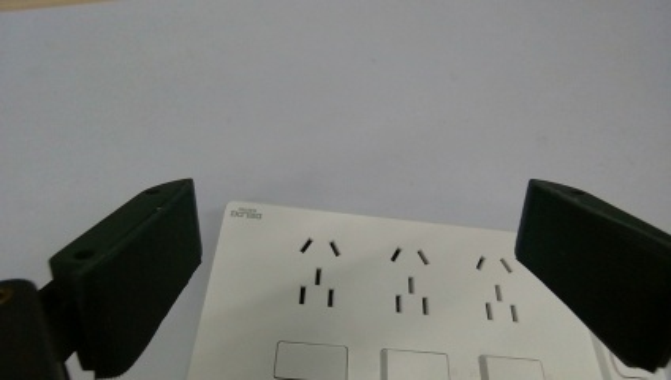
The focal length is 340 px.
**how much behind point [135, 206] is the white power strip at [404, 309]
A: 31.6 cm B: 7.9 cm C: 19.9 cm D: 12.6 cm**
B: 7.9 cm

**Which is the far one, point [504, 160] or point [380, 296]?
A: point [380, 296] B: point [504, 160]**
B: point [504, 160]

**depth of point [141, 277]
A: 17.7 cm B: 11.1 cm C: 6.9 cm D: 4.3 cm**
C: 6.9 cm

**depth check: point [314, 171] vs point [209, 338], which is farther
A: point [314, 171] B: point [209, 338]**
A: point [314, 171]

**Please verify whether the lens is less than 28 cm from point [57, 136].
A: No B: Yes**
B: Yes

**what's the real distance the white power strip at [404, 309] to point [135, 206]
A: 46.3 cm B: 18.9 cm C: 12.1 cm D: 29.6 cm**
C: 12.1 cm

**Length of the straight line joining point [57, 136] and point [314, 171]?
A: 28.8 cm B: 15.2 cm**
B: 15.2 cm

